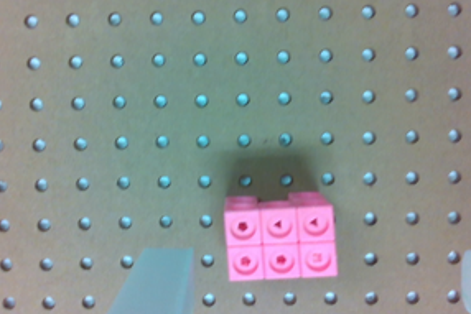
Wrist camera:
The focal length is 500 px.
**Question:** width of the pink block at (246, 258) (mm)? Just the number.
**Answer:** 19

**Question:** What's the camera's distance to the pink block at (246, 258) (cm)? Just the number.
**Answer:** 27.9

